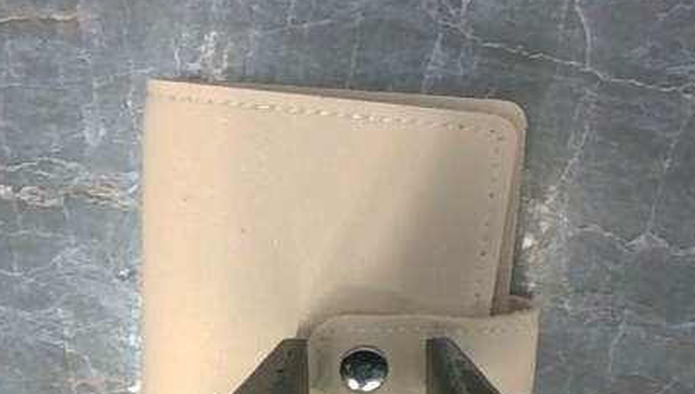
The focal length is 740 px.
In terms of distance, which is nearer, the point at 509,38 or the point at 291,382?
the point at 291,382

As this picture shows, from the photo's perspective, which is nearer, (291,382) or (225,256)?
(291,382)

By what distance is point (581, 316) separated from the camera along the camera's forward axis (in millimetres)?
159

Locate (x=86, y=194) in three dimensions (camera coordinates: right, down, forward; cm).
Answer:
(-5.9, 0.0, 17.0)

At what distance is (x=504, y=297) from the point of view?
0.157 meters

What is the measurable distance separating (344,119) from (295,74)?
1.5cm

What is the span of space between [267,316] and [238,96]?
1.84 inches

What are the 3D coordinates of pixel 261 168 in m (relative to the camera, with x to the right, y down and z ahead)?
(-0.018, -0.006, 0.157)

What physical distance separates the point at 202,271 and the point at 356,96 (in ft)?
0.164

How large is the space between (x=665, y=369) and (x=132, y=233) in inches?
4.85

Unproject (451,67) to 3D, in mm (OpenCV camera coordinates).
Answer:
(22, -27, 156)

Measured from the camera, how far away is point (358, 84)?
159 mm

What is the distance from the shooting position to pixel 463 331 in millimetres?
152

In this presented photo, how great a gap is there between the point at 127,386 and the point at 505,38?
117 mm

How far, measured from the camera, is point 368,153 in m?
0.154

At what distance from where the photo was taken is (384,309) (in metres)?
0.155

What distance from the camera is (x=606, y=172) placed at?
0.155 m

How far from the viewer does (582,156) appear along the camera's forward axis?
0.155 meters

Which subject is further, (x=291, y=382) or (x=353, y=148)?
(x=353, y=148)

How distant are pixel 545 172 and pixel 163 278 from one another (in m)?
0.086

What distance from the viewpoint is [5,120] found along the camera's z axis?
0.169 m
